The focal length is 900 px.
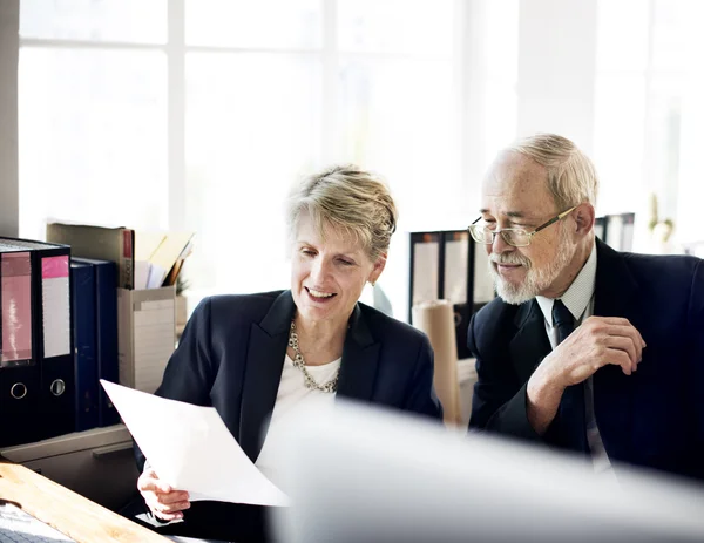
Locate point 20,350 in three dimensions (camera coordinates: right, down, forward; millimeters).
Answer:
(-678, 161, 1848)

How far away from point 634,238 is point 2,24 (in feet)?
7.95

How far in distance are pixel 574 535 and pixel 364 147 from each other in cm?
205

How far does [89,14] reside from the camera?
7.99ft

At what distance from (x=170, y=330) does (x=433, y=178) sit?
143 cm

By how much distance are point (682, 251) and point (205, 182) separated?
200 cm

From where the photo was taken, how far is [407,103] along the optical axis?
317cm

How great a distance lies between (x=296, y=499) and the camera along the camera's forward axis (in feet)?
4.34

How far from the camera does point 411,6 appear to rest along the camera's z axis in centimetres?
311

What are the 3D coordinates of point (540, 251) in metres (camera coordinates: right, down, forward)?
(0.37, -0.04, 1.76)

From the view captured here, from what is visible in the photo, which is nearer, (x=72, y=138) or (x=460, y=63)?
(x=72, y=138)

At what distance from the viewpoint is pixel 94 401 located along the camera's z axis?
2.04 m

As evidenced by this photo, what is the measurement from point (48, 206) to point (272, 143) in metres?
0.74

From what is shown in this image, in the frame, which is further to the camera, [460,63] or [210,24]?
[460,63]

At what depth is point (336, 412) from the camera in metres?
1.78

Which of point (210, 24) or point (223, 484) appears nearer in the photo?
point (223, 484)

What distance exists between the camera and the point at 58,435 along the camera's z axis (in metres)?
1.94

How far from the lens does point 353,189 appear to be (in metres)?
1.79

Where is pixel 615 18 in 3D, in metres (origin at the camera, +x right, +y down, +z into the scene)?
(1.04, -1.00, 3.56)

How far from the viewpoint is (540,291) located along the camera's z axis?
71.2 inches

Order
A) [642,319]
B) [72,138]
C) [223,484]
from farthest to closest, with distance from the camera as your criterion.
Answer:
[72,138]
[642,319]
[223,484]

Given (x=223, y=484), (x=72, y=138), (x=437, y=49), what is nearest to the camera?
(x=223, y=484)

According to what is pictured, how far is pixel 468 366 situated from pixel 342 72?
105 centimetres
